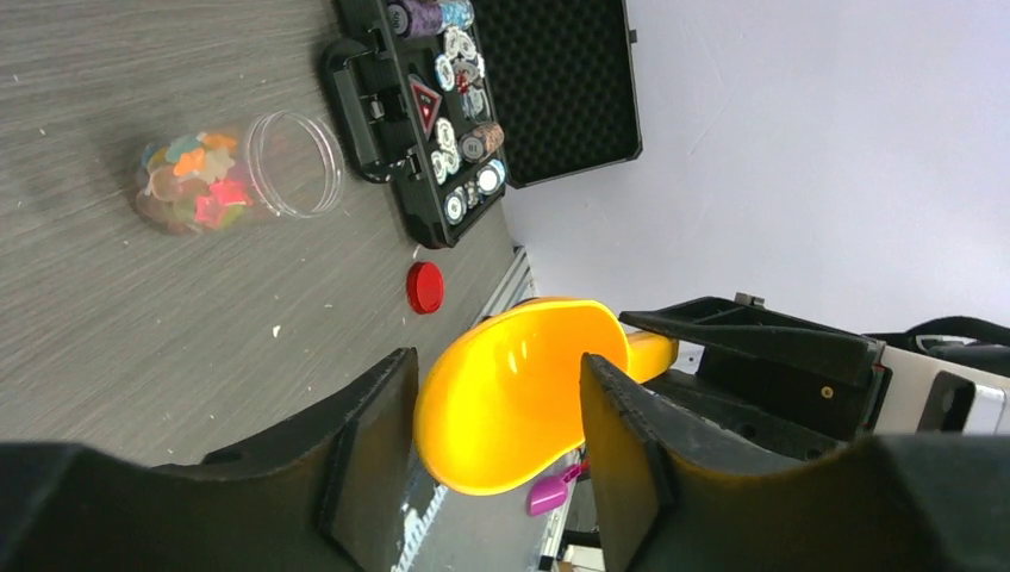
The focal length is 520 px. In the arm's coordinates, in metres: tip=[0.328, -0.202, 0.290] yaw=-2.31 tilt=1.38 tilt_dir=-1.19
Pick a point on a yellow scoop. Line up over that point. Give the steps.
Yellow scoop: at (496, 411)
Where the gripper would land: (496, 350)
Gap right in the image ≈ -0.006 m
Gap up in the image ≈ -0.017 m
Image right, in the arm's axes = (cos(yaw), sin(yaw)) = (cos(-2.31), sin(-2.31)) = (-0.674, -0.739)
Image up, in the arm's axes = (-sin(yaw), cos(yaw)) = (0.739, -0.674)
Move = gap right × image right + gap up × image up = -0.006 × (-0.674, -0.739) + (-0.017) × (0.739, -0.674) = (-0.009, 0.016) m
Target = tip + move = (0.328, -0.202) + (-0.009, 0.016) = (0.319, -0.186) m
Distance to move = √((-0.009)² + 0.016²) = 0.018 m
Lined up before moving (within 0.02 m)? 0.018 < 0.02, so yes
